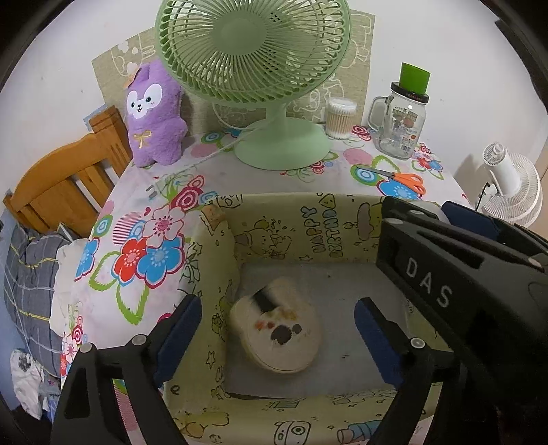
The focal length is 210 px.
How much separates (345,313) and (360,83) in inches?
17.55

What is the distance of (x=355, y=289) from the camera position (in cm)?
19.5

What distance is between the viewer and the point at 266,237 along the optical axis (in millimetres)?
177

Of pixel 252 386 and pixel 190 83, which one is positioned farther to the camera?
pixel 190 83

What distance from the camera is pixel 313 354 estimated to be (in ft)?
0.506

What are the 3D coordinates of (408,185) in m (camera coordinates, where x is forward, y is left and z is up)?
(0.290, -0.217, 0.090)

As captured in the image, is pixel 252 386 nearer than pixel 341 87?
Yes

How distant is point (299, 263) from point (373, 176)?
0.685ft

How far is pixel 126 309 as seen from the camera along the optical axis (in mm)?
197

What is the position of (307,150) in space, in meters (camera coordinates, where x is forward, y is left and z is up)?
(0.323, -0.051, 0.147)

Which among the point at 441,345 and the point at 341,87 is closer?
the point at 441,345

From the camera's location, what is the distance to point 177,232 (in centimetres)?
25.6

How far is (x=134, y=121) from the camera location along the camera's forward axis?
0.276 metres

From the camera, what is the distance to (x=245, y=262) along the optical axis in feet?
0.691

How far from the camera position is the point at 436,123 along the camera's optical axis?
0.385 metres

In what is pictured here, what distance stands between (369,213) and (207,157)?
307 millimetres

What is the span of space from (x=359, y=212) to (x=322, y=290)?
8.5cm

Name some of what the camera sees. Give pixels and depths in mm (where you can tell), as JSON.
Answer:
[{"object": "yellow cartoon-printed storage box", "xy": [290, 232], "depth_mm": 170}, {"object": "glass mug jar", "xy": [400, 127]}]
